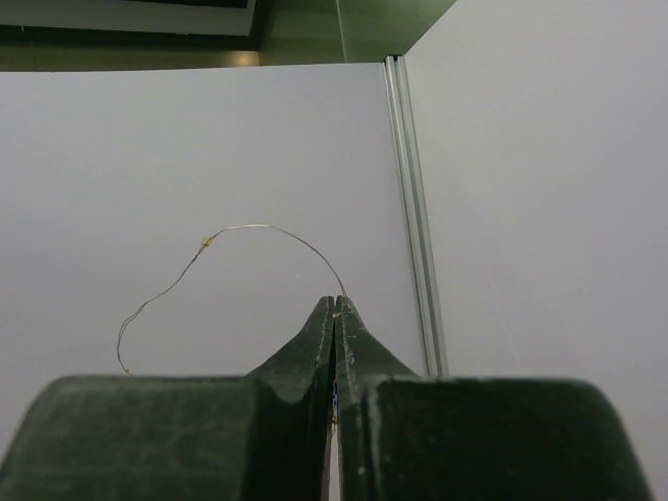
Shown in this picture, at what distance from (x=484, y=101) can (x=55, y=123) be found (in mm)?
606

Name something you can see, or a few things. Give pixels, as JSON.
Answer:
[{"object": "thin metal wire", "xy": [254, 225]}]

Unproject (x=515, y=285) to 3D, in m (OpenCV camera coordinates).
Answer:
(0.224, 0.039, 0.515)

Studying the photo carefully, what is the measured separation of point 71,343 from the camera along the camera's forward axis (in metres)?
0.572

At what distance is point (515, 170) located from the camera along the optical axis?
1.628ft

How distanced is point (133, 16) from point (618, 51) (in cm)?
224.1

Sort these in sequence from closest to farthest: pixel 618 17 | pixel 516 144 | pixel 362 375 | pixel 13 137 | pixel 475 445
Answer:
pixel 475 445, pixel 362 375, pixel 618 17, pixel 516 144, pixel 13 137

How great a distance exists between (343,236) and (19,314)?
48.1cm

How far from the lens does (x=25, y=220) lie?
22.40 inches

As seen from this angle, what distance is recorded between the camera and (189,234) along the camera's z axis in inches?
24.58

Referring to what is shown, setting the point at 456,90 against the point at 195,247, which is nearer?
the point at 456,90

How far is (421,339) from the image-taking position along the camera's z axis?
0.706 m

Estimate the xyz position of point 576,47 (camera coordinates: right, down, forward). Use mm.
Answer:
(238, -207, 404)

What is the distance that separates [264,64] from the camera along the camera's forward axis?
7.044 feet

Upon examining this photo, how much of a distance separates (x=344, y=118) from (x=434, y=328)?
38.8 centimetres

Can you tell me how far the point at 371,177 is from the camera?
2.304ft

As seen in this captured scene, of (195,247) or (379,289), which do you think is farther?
(379,289)

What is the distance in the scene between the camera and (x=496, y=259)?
544 mm
